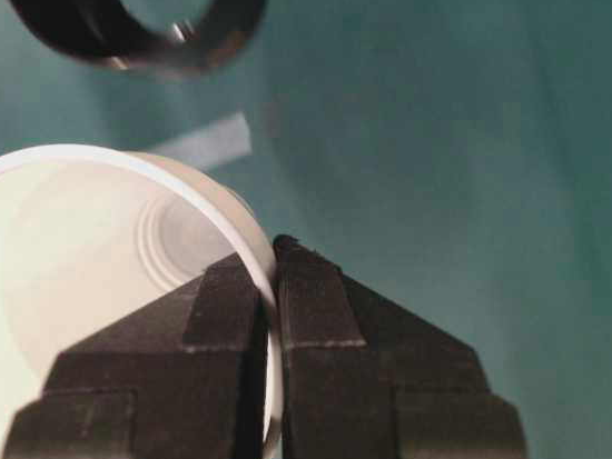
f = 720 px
1. camera to the spot at pixel (27, 189) longer than camera to the spot at pixel (317, 111)? Answer yes or no.
no
2. Please report the distance between the lens and the spot at pixel (606, 153). Report lengths in centimeters.
It's roughly 36.0 cm from the lens.
3. Camera distance of the spot at pixel (466, 73), in centimeters?
That's 35.6 cm.
